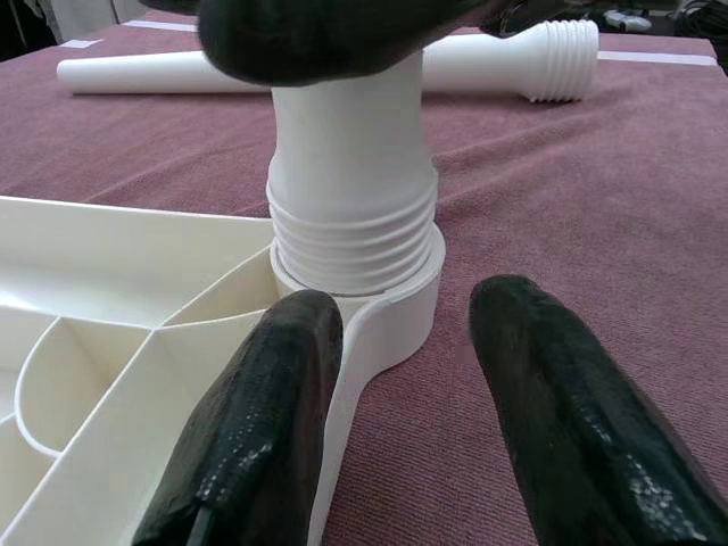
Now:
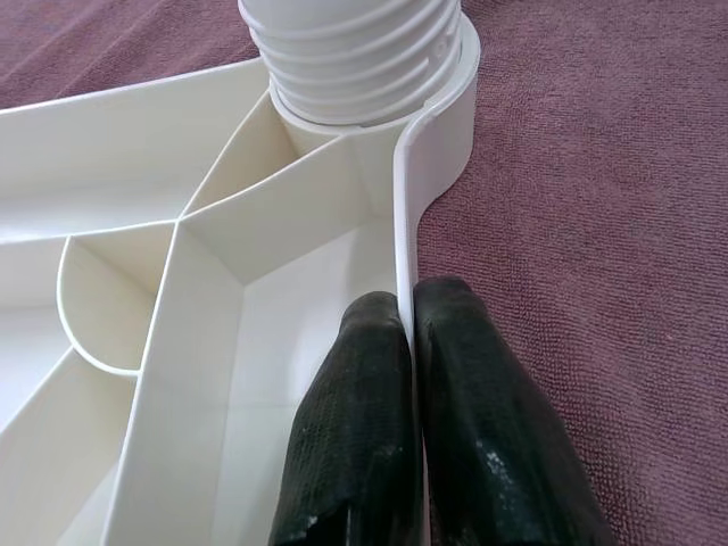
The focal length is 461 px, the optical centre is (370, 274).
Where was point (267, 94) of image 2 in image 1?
[268, 249]
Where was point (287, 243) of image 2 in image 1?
hidden
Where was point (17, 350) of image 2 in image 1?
out of view
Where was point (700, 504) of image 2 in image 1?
out of view
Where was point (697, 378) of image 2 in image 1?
out of view
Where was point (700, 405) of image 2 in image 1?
out of view
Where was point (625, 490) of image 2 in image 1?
out of view
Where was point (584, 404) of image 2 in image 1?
out of view
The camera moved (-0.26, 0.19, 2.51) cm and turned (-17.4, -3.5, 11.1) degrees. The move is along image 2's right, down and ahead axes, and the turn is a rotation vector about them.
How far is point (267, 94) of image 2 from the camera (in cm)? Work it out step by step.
Same point in image 1: (268, 249)
Lens distortion: small
Without the rotation = (268, 249) rotated by (17.4, 3.5, -11.1) degrees = (275, 123)
Disparity in y = 123 - 94 = 29 px
Pixels from centre = 123 - 274 = -151 px
Depth = (focal length · move down - pixels from centre · move ahead) / disparity = (461 · 0.19 - (-151) · 2.51) / 29 = (87.59 - (-379.01)) / 29 = 466.6 / 29 = 16.1 cm
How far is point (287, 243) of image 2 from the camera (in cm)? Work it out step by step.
Same point in image 1: hidden, so can't triangulate
Estimated depth ≈ 15.9 cm
